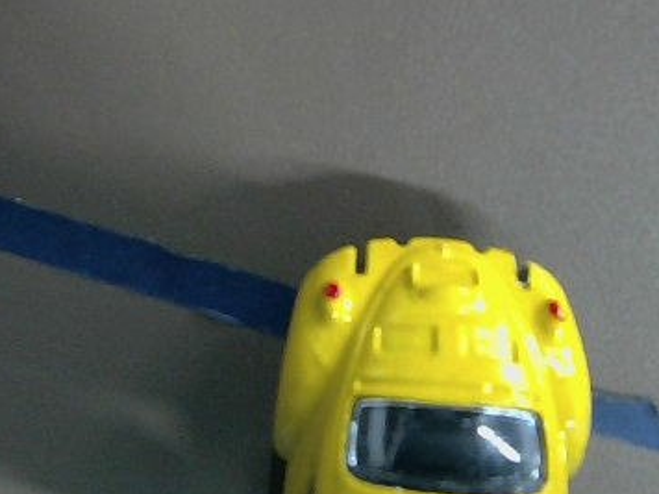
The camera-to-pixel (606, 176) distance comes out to 15 centimetres.
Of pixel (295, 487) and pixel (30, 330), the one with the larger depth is pixel (30, 330).
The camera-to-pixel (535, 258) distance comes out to 15 centimetres.
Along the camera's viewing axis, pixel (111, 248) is 16 centimetres out.
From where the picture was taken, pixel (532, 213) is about 15 centimetres away.
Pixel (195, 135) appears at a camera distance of 15 centimetres.
